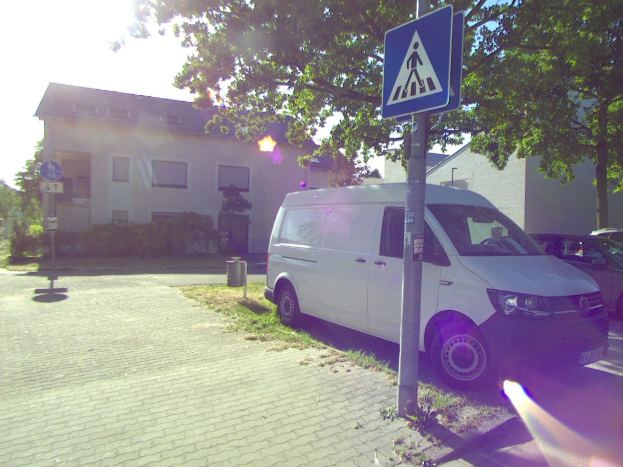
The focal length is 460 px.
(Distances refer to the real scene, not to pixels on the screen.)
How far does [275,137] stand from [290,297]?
2360 centimetres

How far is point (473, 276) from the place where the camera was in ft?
14.3

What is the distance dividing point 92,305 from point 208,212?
66.3ft

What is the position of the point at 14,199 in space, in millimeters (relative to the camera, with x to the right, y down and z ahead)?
(-31456, -3468, 52747)

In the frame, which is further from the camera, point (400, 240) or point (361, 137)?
point (361, 137)

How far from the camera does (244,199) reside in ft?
87.0

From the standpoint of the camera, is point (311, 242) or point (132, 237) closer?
point (311, 242)

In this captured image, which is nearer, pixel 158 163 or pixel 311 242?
pixel 311 242

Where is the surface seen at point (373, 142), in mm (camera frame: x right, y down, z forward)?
(2240, -3149, 16519)

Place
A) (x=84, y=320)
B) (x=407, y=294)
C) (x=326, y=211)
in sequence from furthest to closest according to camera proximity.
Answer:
(x=84, y=320) > (x=326, y=211) > (x=407, y=294)

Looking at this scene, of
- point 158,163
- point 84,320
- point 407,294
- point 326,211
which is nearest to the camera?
point 407,294

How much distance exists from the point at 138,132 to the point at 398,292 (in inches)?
986

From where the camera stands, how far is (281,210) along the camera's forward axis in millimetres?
7866

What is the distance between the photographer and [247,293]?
9.53 meters

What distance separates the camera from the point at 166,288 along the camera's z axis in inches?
418

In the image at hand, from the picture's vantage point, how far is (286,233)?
7.56 m

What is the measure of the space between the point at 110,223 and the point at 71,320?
1840 centimetres

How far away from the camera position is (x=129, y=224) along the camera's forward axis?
24.3m

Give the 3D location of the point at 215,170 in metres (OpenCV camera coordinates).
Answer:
(-5.67, -3.61, 28.56)

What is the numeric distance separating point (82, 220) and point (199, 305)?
67.7ft

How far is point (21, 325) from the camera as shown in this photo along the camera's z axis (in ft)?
22.8

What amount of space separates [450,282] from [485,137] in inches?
605

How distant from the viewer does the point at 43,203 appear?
2539cm
